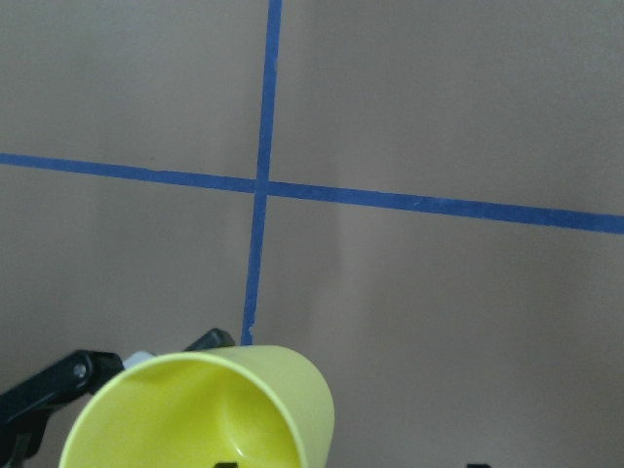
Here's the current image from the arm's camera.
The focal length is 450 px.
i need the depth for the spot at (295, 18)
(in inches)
Depth: 12.0 inches.

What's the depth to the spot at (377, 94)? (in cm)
Maybe 28.7 centimeters.

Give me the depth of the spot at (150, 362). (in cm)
Close to 15.1 centimeters.

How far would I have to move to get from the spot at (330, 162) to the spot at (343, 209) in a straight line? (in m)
I get 0.033 meters.

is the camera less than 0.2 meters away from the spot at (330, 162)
no

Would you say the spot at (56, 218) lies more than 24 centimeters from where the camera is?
yes

